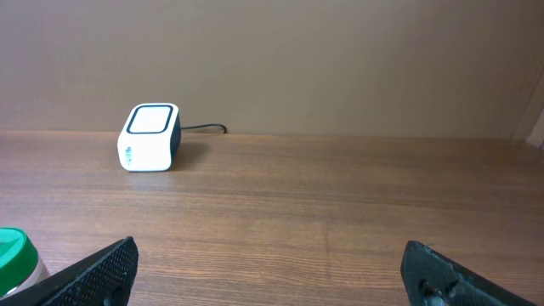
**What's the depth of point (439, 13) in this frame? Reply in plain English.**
About 50.6 centimetres.

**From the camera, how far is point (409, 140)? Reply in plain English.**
I'd estimate 60.9 centimetres.

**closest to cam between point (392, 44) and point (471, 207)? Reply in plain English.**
I'd say point (471, 207).

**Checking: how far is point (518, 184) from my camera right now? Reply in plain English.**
Depth: 45.5 centimetres.

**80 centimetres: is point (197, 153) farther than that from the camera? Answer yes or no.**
no

